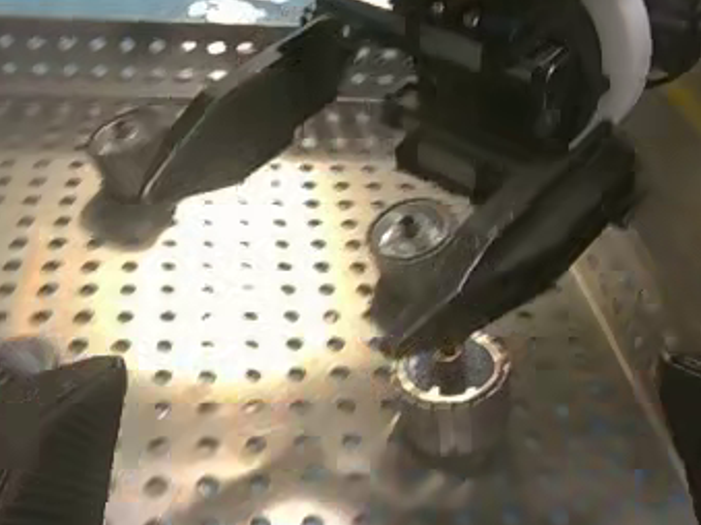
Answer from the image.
Relative to the camera, the point at x=307, y=468 sits at a depth of 24 cm.
Between the point at x=185, y=34 and the point at x=17, y=470, the object deeper in the scene is the point at x=185, y=34.
The point at x=466, y=292 and the point at x=509, y=94 differ in depth, and the closer of them is the point at x=466, y=292.
